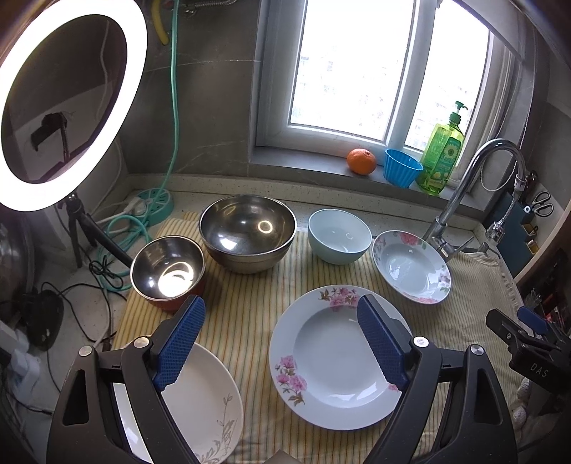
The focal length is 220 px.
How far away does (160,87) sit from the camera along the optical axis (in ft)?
1.128

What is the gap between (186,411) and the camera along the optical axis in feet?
0.600

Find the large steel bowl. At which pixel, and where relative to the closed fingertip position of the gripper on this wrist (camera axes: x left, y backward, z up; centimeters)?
(248, 237), offset (5.3, -22.5, 3.3)

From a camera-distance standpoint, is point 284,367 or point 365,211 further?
point 365,211

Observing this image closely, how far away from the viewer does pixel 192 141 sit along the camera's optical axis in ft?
1.465

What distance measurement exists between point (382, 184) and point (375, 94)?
26.1 centimetres

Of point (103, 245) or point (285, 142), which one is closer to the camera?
point (103, 245)

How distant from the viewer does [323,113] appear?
0.528 m

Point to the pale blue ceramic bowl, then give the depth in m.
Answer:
[339,236], 0.383 m

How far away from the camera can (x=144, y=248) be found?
0.908 ft

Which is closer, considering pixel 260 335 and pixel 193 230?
pixel 260 335

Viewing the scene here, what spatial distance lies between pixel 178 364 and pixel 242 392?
19.3 centimetres

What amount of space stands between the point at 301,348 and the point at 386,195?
449 millimetres

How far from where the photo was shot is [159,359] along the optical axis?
0.206 ft

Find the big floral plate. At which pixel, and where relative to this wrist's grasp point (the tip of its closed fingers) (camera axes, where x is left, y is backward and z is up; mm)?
(335, 361), offset (-72, -117, -127)

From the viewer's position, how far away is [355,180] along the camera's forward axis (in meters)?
0.507

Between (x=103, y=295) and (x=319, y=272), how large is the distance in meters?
0.398

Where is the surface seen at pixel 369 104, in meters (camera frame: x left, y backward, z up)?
(-0.244, -0.492, 0.367)

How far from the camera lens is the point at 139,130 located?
16.26 inches

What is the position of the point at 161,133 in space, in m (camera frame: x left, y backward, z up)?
(0.285, -0.425, 0.247)

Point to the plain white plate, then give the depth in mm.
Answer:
[203,400], 197 mm
